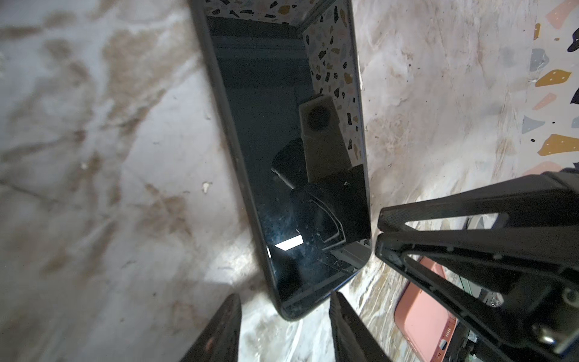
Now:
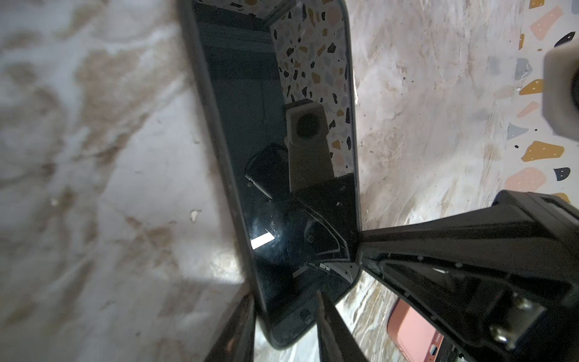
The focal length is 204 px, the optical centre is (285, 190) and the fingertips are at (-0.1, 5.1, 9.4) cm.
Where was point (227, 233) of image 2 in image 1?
[237, 206]
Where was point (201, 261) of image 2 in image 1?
[212, 230]
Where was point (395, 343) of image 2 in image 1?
[403, 332]
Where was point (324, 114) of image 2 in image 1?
[333, 105]
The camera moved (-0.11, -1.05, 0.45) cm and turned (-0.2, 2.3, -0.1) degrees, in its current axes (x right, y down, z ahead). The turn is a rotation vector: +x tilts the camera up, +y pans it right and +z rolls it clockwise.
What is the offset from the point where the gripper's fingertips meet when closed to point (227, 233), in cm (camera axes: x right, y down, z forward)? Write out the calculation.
Match in image 1: (237, 206)
Lens distortion: small
Corrected for the turn = (237, 206) rotated by (0.2, -2.3, 0.1) degrees = (228, 205)
Shift in y = 205 - 233 = -28 px
Pixels from centre = 205 - 190 = 15 px
Depth = (focal length * move down - pixels from centre * move ahead) / shift = (204 * (-1.05) - 15 * 0.45) / (-28) = (-214.2 - 6.75) / (-28) = -220.95 / (-28) = 7.9 cm
Right of the camera = (x - centre x) * depth / focal length = (227 - 285) * 7.9 / 204 = -2.2 cm
Down from the camera = (y - centre y) * depth / focal length = (233 - 190) * 7.9 / 204 = 1.7 cm
From the fingertips = (right, down, depth) - fingertips = (-2.2, 1.7, 7.9) - (-0.1, 5.1, 9.4) = (-2.1, -3.4, -1.5) cm
Would closing now pinch that exact spot? no
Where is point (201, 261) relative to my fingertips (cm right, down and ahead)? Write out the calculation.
Match in image 1: (212, 230)
Lens distortion: small
Corrected for the turn = (212, 230) rotated by (0.2, -2.3, 0.1) degrees = (203, 230)
Shift in y = 230 - 261 = -31 px
Pixels from centre = 230 - 190 = 40 px
Depth = (focal length * move down - pixels from centre * move ahead) / shift = (204 * (-1.05) - 40 * 0.45) / (-31) = (-214.2 - 18) / (-31) = -232.2 / (-31) = 7.5 cm
Right of the camera ≈ -3.1 cm
Down from the camera ≈ 2.4 cm
From the fingertips = (right, down, depth) - fingertips = (-3.1, 2.4, 7.5) - (-0.1, 5.1, 9.4) = (-3.0, -2.7, -1.9) cm
Would closing now pinch that exact spot? no
